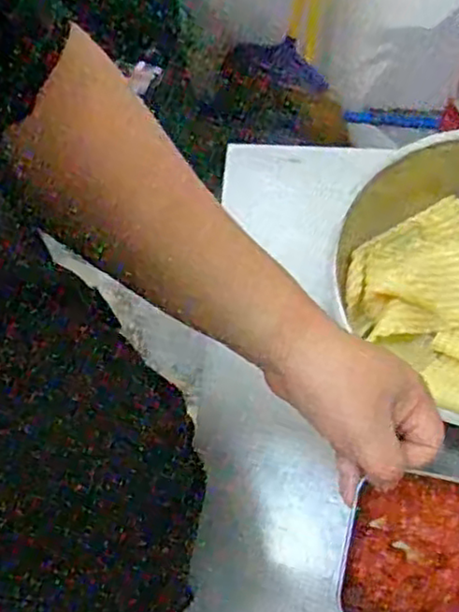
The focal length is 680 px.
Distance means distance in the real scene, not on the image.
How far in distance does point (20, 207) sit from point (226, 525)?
0.32 m

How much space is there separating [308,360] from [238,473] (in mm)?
207

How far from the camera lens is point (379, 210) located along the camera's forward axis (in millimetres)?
658

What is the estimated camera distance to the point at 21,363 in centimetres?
38.7

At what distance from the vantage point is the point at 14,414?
0.39 m

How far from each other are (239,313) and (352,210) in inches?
11.70

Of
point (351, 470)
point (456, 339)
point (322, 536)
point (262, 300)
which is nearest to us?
point (262, 300)

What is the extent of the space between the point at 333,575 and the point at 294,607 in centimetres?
4.2

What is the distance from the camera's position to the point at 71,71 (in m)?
0.37

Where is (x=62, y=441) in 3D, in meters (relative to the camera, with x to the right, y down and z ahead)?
(-0.098, 0.080, 0.400)

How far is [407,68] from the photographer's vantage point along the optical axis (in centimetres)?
135.4

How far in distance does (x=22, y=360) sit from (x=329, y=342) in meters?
0.17

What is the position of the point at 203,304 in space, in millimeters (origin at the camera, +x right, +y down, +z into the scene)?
(-15, 1, 402)

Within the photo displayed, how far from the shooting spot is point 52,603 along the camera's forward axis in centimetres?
39.5

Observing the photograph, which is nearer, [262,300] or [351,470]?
[262,300]

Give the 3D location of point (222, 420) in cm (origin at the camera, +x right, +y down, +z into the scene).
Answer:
(-0.5, 9.8, 57.2)

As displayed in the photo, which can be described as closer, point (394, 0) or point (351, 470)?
point (351, 470)

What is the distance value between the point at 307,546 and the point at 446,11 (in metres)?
0.97

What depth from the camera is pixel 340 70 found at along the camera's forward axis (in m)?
1.47

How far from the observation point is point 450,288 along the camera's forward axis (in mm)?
609

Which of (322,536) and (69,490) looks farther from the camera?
(322,536)

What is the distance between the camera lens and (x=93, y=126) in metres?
0.37

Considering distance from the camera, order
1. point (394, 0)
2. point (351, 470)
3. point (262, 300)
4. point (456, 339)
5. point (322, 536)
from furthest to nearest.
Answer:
point (394, 0) > point (456, 339) > point (322, 536) > point (351, 470) > point (262, 300)
